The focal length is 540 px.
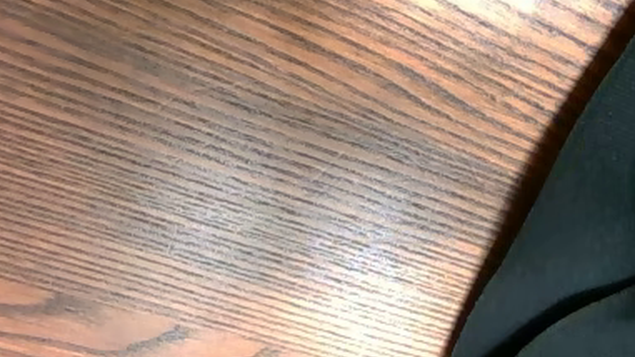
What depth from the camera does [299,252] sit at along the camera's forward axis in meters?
0.171

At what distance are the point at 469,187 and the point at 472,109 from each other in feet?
0.080

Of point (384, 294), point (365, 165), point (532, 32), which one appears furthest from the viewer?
point (384, 294)

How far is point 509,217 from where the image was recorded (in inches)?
6.23

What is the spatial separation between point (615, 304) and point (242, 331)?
127 millimetres

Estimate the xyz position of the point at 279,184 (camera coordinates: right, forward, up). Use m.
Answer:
(-0.010, 0.160, -0.002)

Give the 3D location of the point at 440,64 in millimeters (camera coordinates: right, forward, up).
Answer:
(32, 139, 30)

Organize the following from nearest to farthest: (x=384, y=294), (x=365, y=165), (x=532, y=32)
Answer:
(x=532, y=32), (x=365, y=165), (x=384, y=294)

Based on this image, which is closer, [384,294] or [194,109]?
[194,109]

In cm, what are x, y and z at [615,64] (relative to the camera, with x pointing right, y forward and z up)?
(7.7, 13.2, 3.0)

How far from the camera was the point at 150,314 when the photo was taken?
0.188m

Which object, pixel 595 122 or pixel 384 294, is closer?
pixel 595 122

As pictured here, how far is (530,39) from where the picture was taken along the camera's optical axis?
134mm

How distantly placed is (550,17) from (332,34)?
0.180 feet

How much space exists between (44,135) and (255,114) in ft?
0.191

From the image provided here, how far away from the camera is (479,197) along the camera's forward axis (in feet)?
0.512

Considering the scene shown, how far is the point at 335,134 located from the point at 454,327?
0.081 meters

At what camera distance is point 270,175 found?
15.9cm

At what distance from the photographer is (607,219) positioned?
5.97 inches

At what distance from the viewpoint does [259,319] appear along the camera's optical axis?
0.185 m

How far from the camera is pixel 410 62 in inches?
5.51

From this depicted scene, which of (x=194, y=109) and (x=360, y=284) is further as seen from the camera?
(x=360, y=284)
